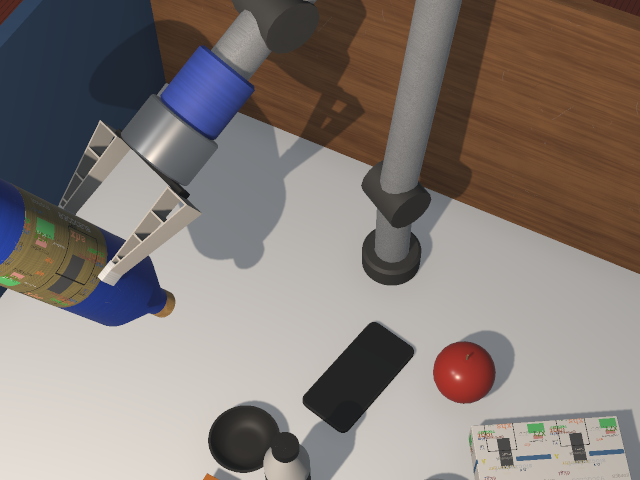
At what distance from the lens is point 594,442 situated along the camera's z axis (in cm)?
133.3

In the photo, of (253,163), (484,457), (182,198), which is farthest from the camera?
(253,163)

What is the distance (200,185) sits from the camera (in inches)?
62.40

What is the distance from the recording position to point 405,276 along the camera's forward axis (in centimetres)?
147.7

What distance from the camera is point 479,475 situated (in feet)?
4.305

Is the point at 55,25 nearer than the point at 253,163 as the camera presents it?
Yes

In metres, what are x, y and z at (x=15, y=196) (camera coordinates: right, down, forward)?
(-0.265, -0.038, 0.990)

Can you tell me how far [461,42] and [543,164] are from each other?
0.203 metres

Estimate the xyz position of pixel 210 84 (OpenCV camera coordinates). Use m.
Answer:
(-0.102, -0.144, 1.056)

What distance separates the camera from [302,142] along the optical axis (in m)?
1.624

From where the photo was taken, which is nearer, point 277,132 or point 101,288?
point 101,288

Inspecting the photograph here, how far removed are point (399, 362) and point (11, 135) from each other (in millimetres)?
549

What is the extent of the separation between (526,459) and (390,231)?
1.047 ft

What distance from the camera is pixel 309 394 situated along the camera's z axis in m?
1.400

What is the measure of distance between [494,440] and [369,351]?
0.197 metres

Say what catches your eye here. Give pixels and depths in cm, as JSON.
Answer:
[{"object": "bowl", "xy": [242, 438], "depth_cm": 137.4}, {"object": "phone", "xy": [358, 377], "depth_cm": 141.2}]

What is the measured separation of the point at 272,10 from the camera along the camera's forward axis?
41.20 inches

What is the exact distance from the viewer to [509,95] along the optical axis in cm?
134.9
